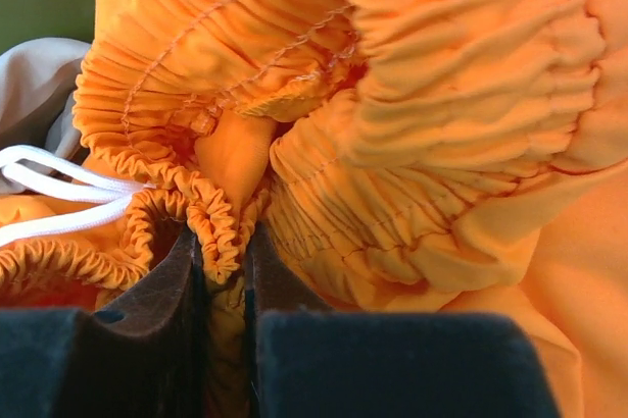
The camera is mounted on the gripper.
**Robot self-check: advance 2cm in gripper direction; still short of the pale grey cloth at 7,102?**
yes

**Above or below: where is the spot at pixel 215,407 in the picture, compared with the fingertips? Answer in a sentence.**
In the picture, the spot at pixel 215,407 is below the fingertips.

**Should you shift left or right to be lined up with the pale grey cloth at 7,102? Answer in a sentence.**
With respect to the fingers, the pale grey cloth at 7,102 is located on the left.

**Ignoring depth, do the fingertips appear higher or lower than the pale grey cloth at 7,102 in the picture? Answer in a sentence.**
The fingertips are lower in the picture.

